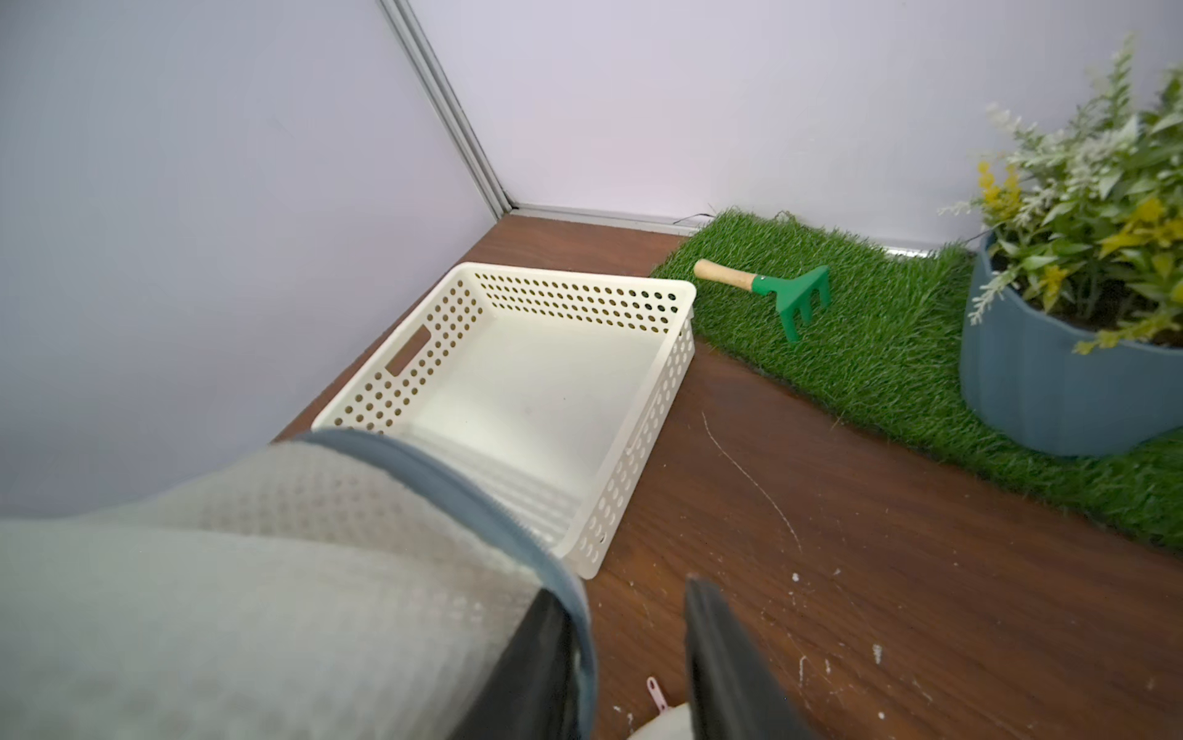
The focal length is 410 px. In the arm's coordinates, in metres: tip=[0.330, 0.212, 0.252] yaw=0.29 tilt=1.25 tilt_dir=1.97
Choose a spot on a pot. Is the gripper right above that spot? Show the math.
Pot: at (1069, 404)
Spot straight below the gripper: (734, 729)
Gap right in the picture ≈ 0.230 m
Gap up in the picture ≈ 0.128 m
Picture right, in the arm's axes = (cos(yaw), sin(yaw)) = (cos(0.29), sin(0.29)) = (0.958, 0.286)
Picture up, in the arm's axes = (-sin(yaw), cos(yaw)) = (-0.286, 0.958)
Move = gap right × picture right + gap up × picture up = 0.230 × (0.958, 0.286) + 0.128 × (-0.286, 0.958) = (0.184, 0.188) m
Target = tip + move = (0.330, 0.212) + (0.184, 0.188) = (0.514, 0.400) m
Distance to move = √(0.184² + 0.188²) = 0.263 m
Lined up (within 0.02 m)? 0.263 ≥ 0.02, so no
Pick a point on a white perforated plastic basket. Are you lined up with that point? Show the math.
White perforated plastic basket: at (527, 374)
Spot straight below the gripper: (734, 729)
Gap right in the picture ≈ -0.186 m
Gap up in the picture ≈ 0.326 m
Picture right, in the arm's axes = (cos(yaw), sin(yaw)) = (cos(0.29), sin(0.29)) = (0.958, 0.286)
Picture up, in the arm's axes = (-sin(yaw), cos(yaw)) = (-0.286, 0.958)
Move = gap right × picture right + gap up × picture up = -0.186 × (0.958, 0.286) + 0.326 × (-0.286, 0.958) = (-0.271, 0.259) m
Target = tip + move = (0.330, 0.212) + (-0.271, 0.259) = (0.059, 0.471) m
Distance to move = √((-0.271)² + 0.259²) = 0.375 m
Lined up (within 0.02 m)? 0.375 ≥ 0.02, so no
